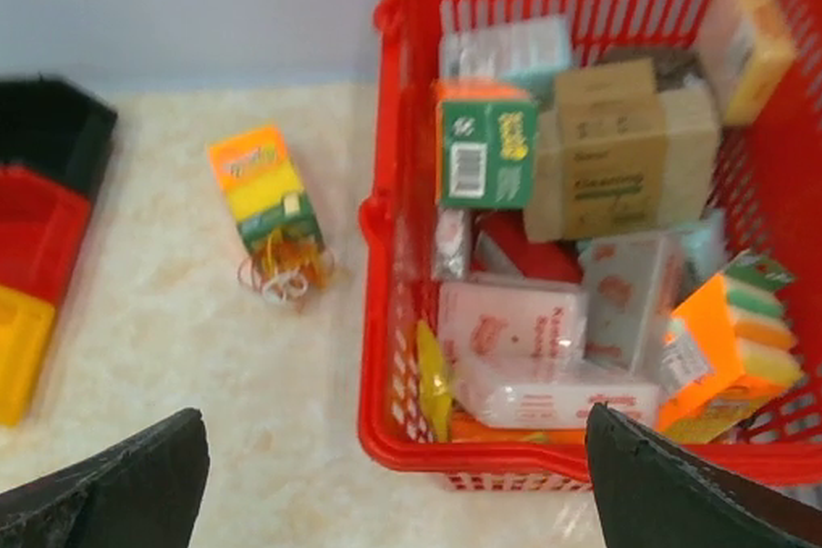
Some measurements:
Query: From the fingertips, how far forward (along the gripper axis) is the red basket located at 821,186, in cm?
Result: 26.8cm
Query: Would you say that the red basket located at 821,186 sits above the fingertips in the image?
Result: yes
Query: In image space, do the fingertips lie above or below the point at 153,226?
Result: below
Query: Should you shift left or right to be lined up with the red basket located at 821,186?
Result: right
